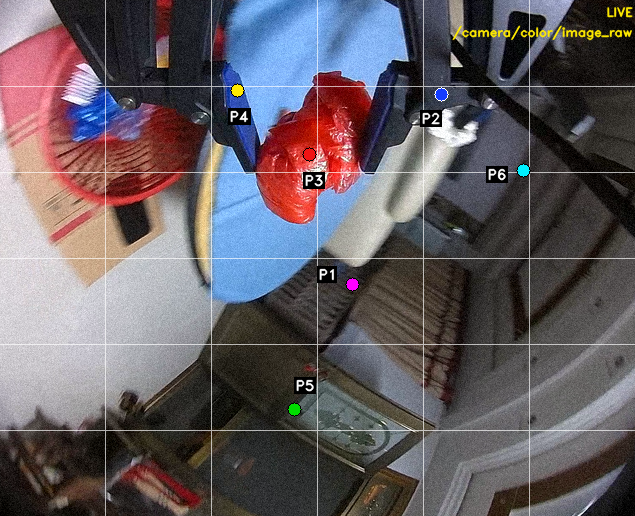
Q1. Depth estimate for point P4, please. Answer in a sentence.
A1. Looking through the camera, point P4 is about 72 millimeters away.

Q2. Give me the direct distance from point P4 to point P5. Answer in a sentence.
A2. The Euclidean distance from point P4 to point P5 measures 2338 millimeters.

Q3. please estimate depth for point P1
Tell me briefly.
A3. Point P1 lies at roughly 2620 millimeters from the camera.

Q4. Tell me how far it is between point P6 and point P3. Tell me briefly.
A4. Straight-line distance, point P6 to point P3: 4592 millimeters.

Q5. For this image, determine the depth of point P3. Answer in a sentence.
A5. By my estimate, point P3 is 104 millimeters from the camera.

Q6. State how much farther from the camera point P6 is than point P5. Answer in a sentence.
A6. The front-to-back separation from point P5 back to point P6 is 1036 millimeters.

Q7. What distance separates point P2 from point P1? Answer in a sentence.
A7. As the crow flies, point P2 to point P1 is 2598 millimeters.

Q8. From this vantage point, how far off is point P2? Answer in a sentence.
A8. Relative to the camera, point P2 sits at a depth of 61 millimeters.

